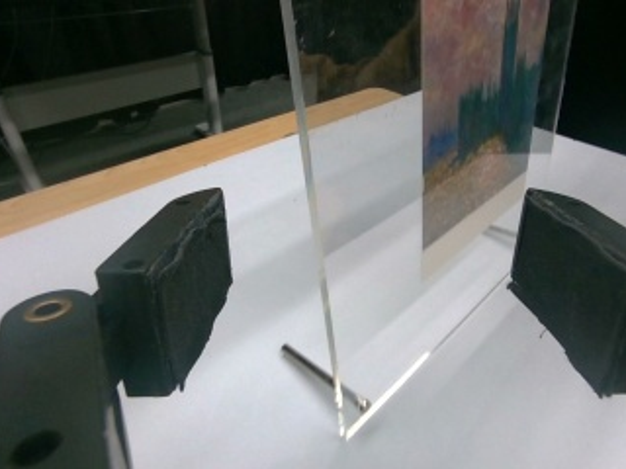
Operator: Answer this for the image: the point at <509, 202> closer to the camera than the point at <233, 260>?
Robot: yes
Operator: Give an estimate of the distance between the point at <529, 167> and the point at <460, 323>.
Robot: approx 128 mm
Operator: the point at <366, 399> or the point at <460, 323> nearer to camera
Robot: I'd say the point at <366, 399>.
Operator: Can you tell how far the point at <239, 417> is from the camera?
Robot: The depth is 241 mm.
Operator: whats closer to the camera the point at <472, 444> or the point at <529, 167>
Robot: The point at <472, 444>, by the look of it.
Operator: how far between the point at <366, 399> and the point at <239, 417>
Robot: Around 73 mm.
